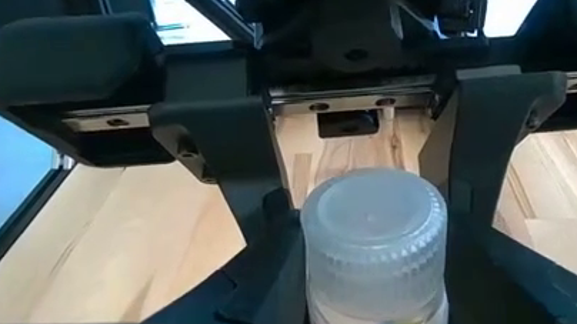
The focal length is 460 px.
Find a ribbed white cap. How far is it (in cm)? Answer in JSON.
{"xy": [373, 213], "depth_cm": 10.2}
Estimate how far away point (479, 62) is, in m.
0.129
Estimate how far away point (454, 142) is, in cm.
12.8
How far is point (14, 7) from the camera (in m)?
2.539
